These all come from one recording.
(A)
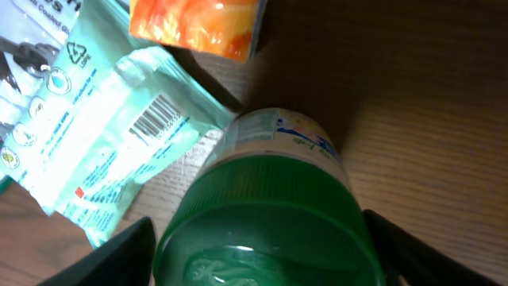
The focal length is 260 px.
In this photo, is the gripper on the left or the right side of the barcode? Right.
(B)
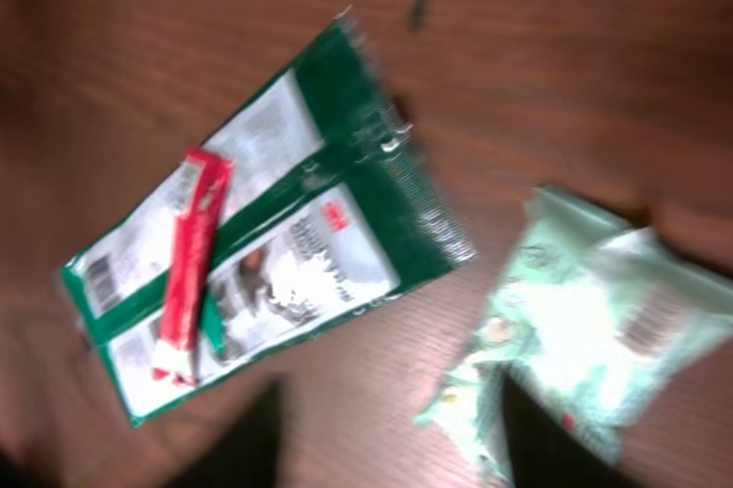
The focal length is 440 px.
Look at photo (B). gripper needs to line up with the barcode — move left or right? Left.
